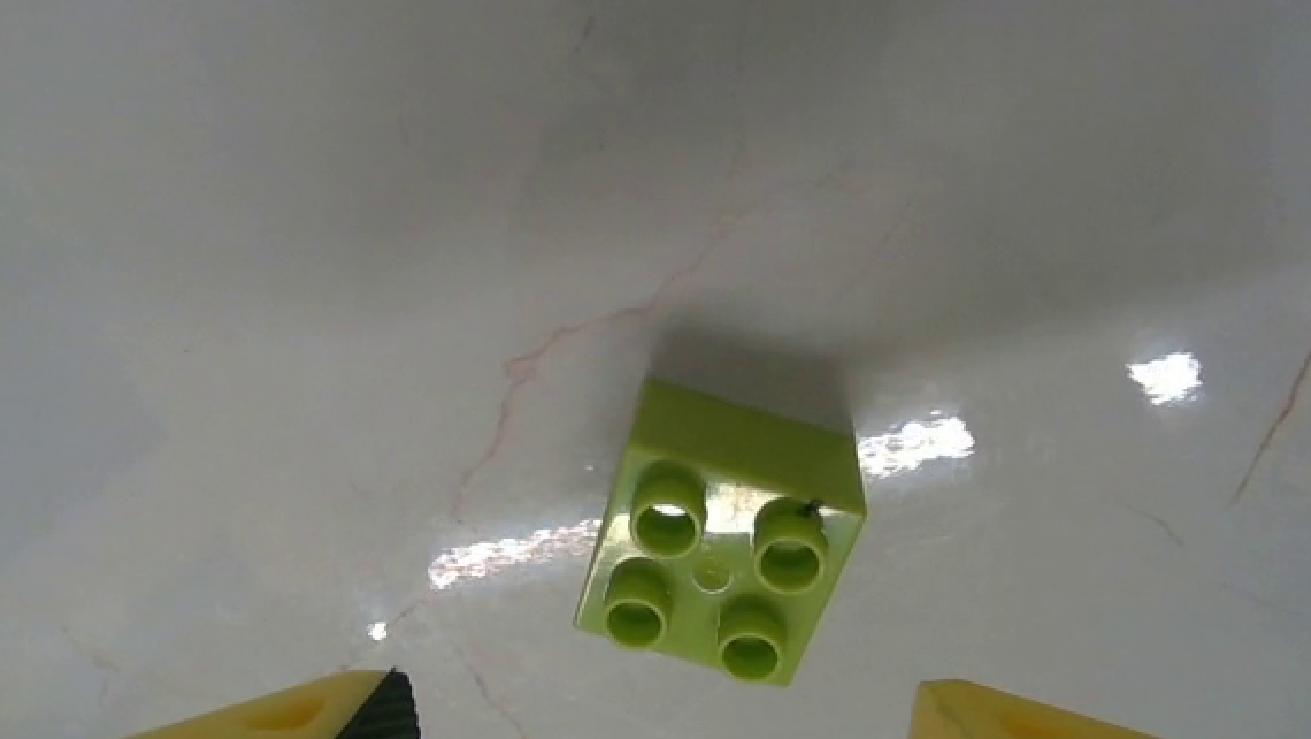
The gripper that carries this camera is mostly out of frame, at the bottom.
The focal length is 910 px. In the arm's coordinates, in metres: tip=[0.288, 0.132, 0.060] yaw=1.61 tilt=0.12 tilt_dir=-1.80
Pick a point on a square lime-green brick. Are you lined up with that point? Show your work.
Square lime-green brick: pixel (723, 532)
Spot straight below the gripper: (685, 562)
Gap right in the picture ≈ 0.004 m
Gap up in the picture ≈ 0.005 m
Picture right, in the arm's axes = (cos(yaw), sin(yaw)) = (cos(1.61), sin(1.61)) = (-0.039, 0.999)
Picture up, in the arm's axes = (-sin(yaw), cos(yaw)) = (-0.999, -0.039)
Move = gap right × picture right + gap up × picture up = 0.004 × (-0.039, 0.999) + 0.005 × (-0.999, -0.039) = (-0.005, 0.004) m
Goal = tip + move = (0.288, 0.132) + (-0.005, 0.004) = (0.283, 0.136) m
Length of the move = √((-0.005)² + 0.004²) = 0.006 m
Lined up (within 0.02 m)? 0.006 < 0.02, so yes
